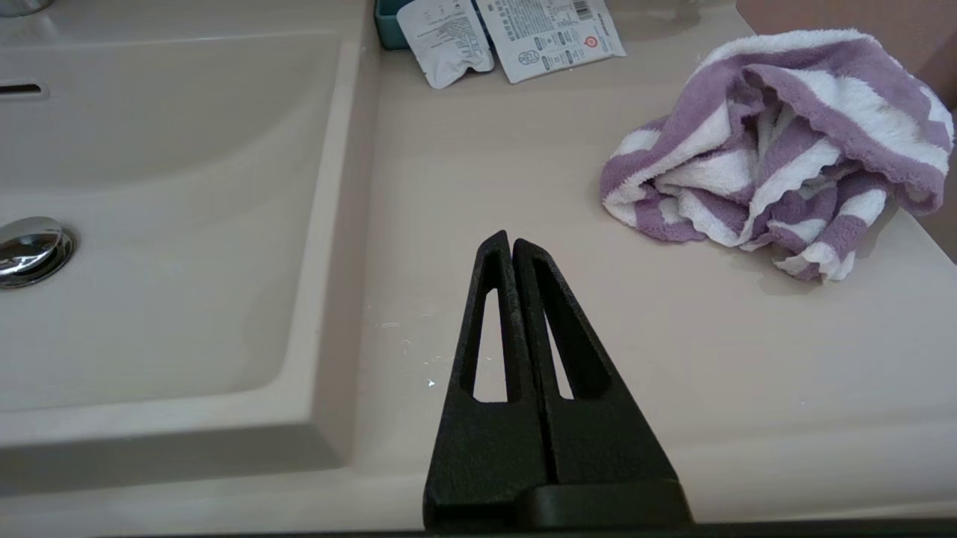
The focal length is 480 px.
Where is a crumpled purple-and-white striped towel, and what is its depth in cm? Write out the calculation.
Location: (784, 142)
Edges: (754, 249), (814, 30)
Size in pixels = sqrt((814 - 754)^2 + (249 - 30)^2) = 227 px
Real size ≈ 13.4 cm
Distance from the camera = focal length * real size / size in pixels = 480 * 13.4 / 227 = 28.3 cm
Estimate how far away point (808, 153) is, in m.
0.27
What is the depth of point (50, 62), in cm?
36.4
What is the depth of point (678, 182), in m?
0.30
